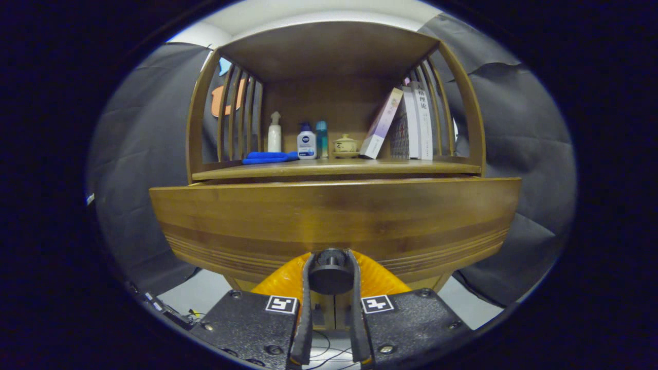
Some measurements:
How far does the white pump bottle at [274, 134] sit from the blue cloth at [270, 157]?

Just about 5.2 in.

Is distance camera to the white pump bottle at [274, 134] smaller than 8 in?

No

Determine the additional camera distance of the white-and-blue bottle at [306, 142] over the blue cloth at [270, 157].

Close to 3.5 in.

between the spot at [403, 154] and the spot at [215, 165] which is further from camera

Probably the spot at [403, 154].

